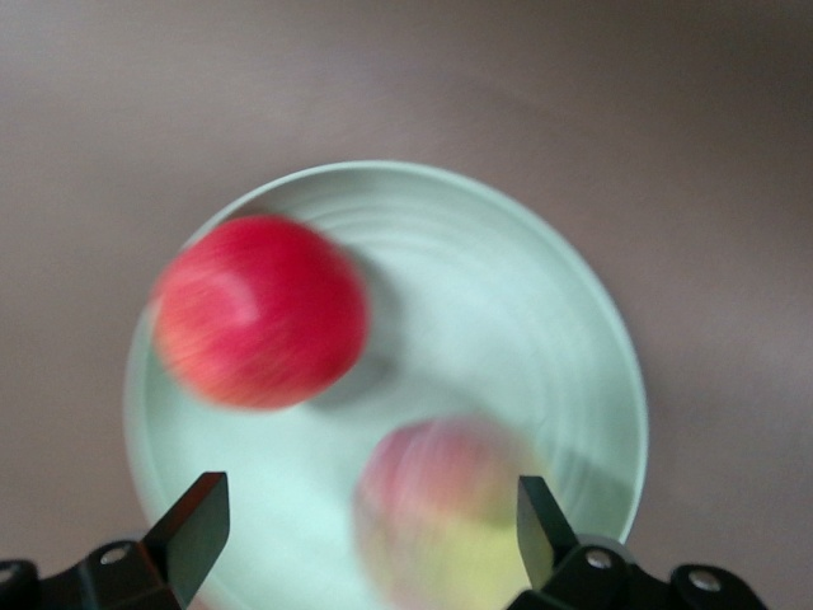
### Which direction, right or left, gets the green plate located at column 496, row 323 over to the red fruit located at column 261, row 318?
left

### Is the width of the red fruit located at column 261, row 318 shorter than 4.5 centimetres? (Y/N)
N

